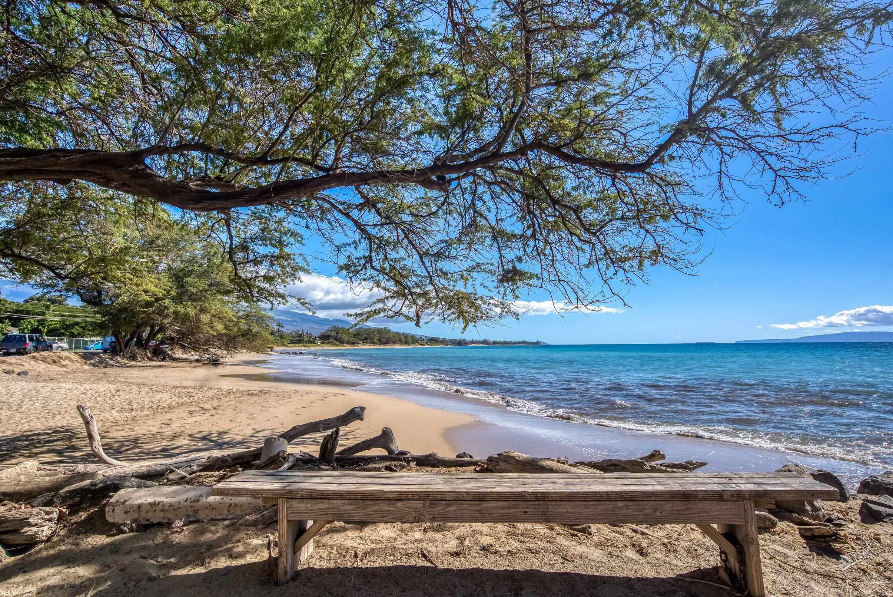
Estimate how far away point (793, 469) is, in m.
4.266
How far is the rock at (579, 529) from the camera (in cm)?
304.0
